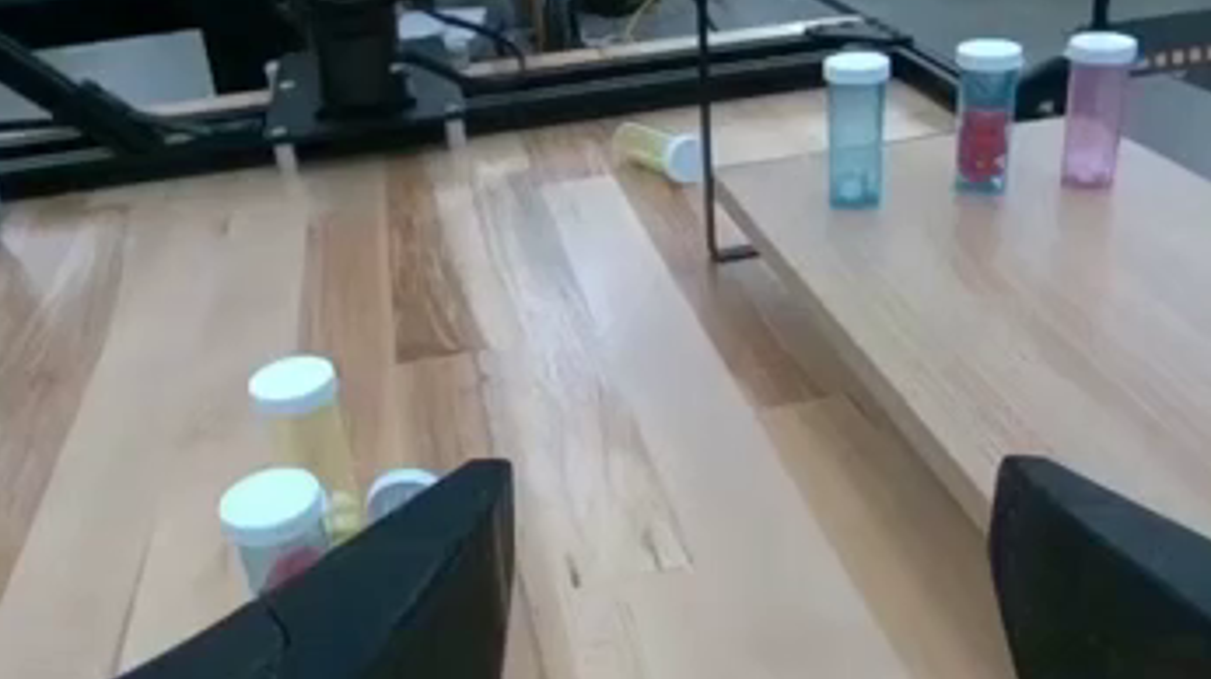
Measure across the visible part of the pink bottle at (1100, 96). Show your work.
Real span ≈ 6.4 cm
Edge pixels: (1100, 33), (1100, 183)
Span in pixels = 183 − 33 = 150 px
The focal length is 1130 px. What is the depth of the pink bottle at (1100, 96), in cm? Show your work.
Depth = focal length × real span / span in pixels = 1130 × 6.4 / 150 = 48.2 cm
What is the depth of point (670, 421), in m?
0.43
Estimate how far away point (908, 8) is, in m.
4.09
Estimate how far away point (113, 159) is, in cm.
70.0
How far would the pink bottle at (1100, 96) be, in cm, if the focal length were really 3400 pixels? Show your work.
Depth = focal length × real span / span in pixels = 3400 × 6.4 / 150 = 145.1 cm
